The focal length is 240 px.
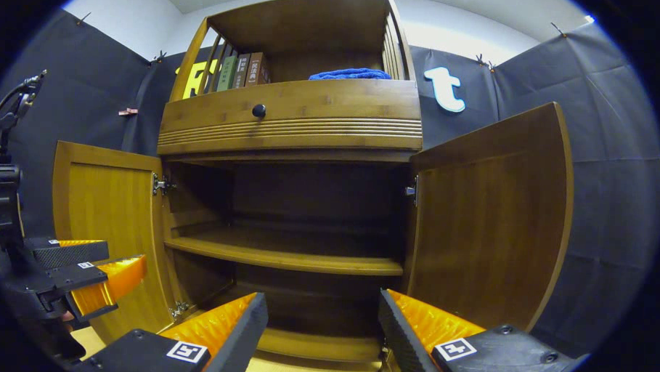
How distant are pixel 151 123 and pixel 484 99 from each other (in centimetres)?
168.5

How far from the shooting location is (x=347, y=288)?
746 mm

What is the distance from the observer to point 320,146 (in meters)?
0.38

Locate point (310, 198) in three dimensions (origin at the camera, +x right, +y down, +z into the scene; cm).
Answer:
(-6.4, 4.7, 75.9)

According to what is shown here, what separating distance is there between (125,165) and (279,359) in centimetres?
66.0

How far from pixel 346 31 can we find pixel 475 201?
75.6cm

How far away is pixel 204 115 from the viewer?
407 millimetres

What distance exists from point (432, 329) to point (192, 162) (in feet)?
1.92

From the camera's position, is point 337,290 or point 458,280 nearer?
point 458,280

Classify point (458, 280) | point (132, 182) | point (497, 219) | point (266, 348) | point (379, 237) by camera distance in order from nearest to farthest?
1. point (497, 219)
2. point (458, 280)
3. point (132, 182)
4. point (266, 348)
5. point (379, 237)

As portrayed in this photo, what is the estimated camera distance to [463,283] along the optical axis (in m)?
0.20

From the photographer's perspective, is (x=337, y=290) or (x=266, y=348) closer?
(x=266, y=348)

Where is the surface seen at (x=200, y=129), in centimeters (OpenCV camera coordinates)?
(-25.9, -13.1, 40.5)

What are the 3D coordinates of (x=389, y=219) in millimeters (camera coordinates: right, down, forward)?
(197, 125, 741)

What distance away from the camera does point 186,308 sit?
1.536 ft

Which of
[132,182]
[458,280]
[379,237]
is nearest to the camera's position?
[458,280]

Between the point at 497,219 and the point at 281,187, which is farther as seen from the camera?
the point at 281,187

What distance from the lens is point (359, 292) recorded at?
742mm

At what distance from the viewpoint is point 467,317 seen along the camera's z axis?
0.17 m

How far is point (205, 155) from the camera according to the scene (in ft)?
1.36

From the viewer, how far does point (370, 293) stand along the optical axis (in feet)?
2.42

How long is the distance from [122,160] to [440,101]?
115.8 centimetres

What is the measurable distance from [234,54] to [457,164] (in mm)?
873
